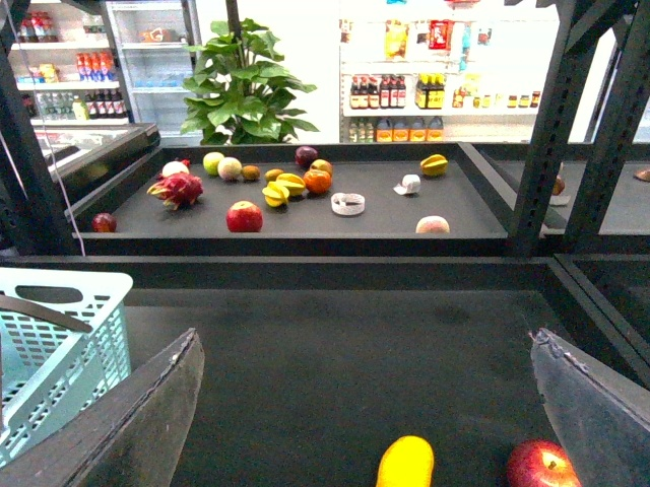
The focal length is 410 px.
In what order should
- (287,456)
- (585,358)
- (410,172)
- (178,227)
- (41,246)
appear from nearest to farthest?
(585,358)
(287,456)
(41,246)
(178,227)
(410,172)

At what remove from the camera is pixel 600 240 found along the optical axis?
0.883 m

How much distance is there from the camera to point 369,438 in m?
0.559

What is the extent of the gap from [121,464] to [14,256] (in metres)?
1.037

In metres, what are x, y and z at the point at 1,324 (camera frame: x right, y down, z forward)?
(-0.493, 0.116, 0.609)

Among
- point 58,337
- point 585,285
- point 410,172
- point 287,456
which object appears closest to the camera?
point 287,456

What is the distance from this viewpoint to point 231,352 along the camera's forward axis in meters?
0.702

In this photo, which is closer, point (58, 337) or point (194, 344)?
point (194, 344)

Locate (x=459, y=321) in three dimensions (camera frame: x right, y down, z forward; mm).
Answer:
(250, 137, 755)

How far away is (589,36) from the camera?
57.7 cm

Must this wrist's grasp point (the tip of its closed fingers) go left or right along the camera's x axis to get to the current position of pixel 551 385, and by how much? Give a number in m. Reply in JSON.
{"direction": "right", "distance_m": 0.043}

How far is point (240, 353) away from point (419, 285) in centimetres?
38.0

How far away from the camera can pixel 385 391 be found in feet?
2.056

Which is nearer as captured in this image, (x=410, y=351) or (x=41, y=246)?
(x=410, y=351)

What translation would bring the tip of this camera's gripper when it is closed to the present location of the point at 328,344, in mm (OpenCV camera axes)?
(-3, 147, 612)

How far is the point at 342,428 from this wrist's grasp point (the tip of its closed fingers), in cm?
53.0

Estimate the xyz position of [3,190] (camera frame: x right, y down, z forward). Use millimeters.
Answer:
(-645, -116, 802)

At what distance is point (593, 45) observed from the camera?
23.88 inches

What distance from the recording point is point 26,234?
86.2cm

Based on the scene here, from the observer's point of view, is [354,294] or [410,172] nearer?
[354,294]

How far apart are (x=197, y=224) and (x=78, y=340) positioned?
2.190ft

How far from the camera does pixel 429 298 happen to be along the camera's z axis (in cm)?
81.1

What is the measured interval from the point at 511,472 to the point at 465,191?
918 mm

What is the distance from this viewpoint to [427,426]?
57.1 centimetres

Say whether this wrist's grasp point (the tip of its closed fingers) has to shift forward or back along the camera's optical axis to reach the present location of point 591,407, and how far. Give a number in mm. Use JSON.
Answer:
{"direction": "back", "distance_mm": 22}

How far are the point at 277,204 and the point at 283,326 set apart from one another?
20.14 inches

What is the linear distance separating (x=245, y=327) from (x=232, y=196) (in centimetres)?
61.7
